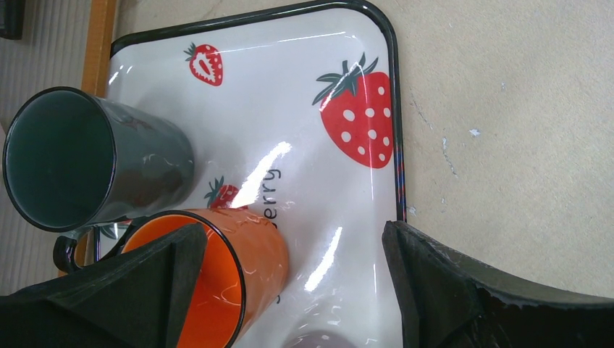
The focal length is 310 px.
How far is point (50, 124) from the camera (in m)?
0.21
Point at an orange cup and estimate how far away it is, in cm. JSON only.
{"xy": [244, 270], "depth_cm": 16.4}
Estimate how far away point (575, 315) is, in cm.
4.5
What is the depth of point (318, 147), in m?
0.24
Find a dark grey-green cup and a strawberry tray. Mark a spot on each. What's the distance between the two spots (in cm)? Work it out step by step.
Dark grey-green cup: pixel (98, 157), depth ~ 25.7 cm
Strawberry tray: pixel (271, 81), depth ~ 25.3 cm
Difference in the image plane ~ 15.8 cm
Depth difference = 25.7 - 25.3 = 0.4 cm
Distance = sqrt(difference in the image plane**2 + depth difference**2) = sqrt(15.8**2 + 0.4**2) = 15.8 cm
